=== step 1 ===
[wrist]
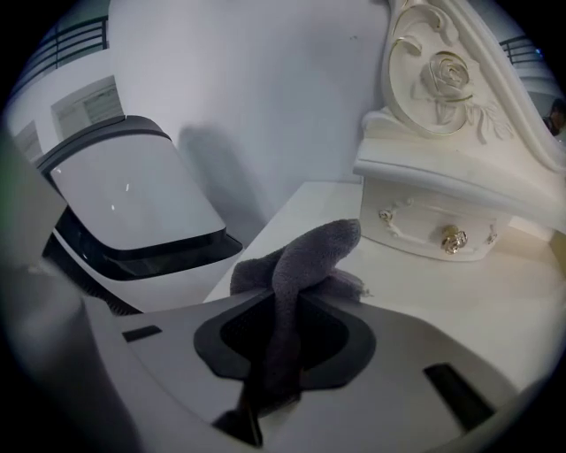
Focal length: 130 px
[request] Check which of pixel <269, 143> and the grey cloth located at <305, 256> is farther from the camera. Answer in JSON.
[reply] {"estimate": "pixel <269, 143>"}
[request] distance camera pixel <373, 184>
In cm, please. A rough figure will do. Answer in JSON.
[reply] {"estimate_cm": 10}
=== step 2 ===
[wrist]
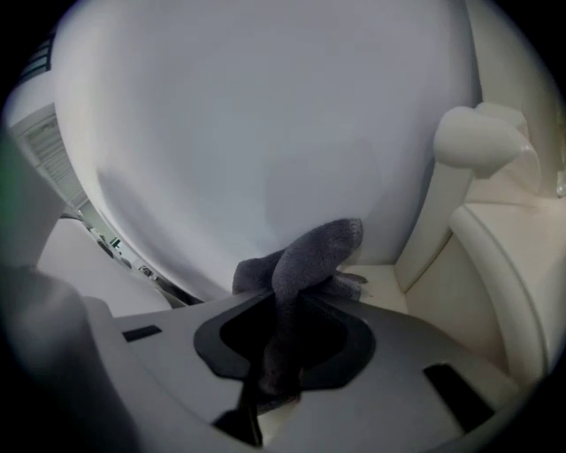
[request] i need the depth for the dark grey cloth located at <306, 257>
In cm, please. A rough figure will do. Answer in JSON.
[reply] {"estimate_cm": 8}
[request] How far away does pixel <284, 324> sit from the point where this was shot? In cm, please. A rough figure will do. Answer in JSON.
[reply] {"estimate_cm": 8}
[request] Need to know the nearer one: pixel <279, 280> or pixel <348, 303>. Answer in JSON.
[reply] {"estimate": "pixel <348, 303>"}
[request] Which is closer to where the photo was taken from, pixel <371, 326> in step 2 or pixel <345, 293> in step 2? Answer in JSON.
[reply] {"estimate": "pixel <371, 326> in step 2"}
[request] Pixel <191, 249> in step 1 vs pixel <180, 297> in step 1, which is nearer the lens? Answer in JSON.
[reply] {"estimate": "pixel <180, 297> in step 1"}
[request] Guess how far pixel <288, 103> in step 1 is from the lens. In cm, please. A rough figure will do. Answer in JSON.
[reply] {"estimate_cm": 20}
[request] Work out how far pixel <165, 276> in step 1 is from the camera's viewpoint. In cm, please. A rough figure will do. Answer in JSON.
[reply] {"estimate_cm": 19}
